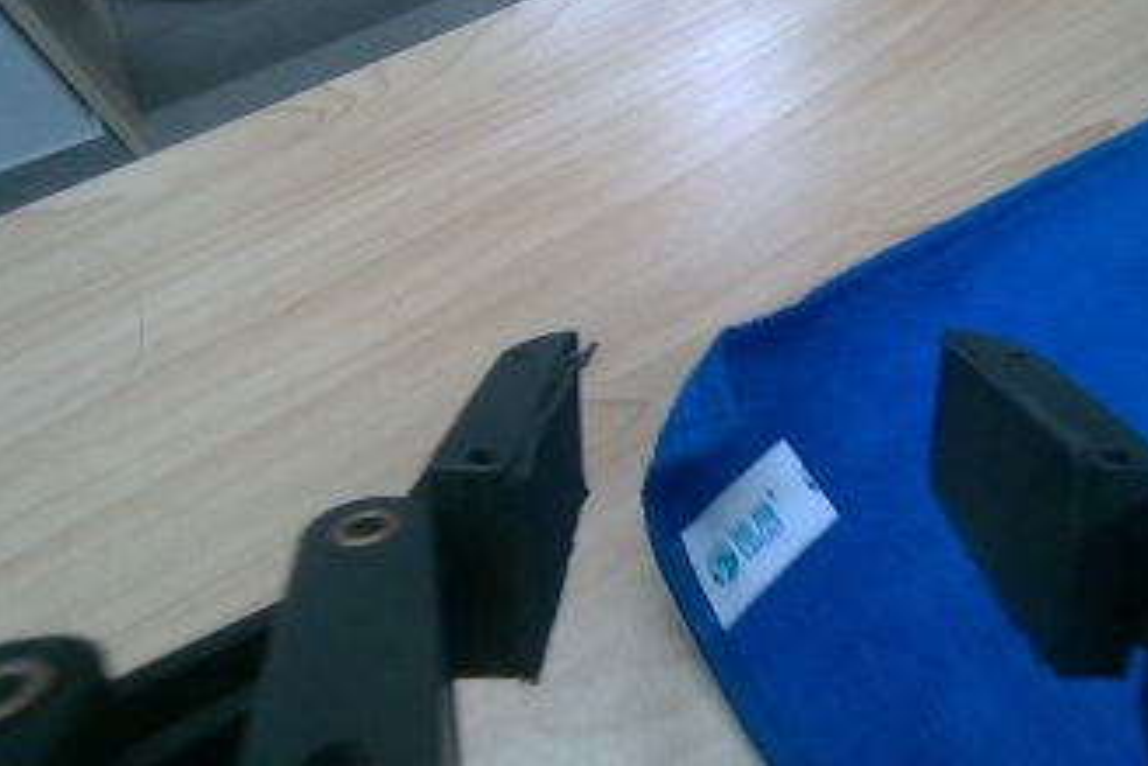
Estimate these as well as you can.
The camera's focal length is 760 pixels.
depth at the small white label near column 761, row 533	15.6 cm
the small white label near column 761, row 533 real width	2.1 cm
